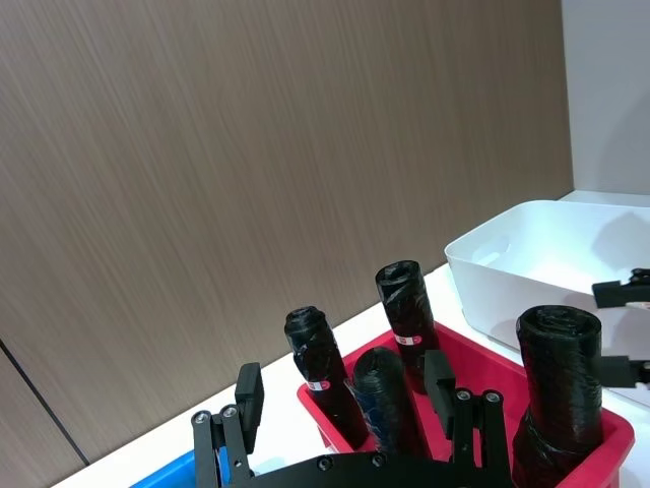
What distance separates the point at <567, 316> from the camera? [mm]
about 266 mm
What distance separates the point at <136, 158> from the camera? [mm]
about 475 mm
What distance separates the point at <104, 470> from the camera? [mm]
about 496 mm
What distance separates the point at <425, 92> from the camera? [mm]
about 645 mm
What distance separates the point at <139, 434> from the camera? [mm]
about 535 mm
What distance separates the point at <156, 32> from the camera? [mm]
about 460 mm
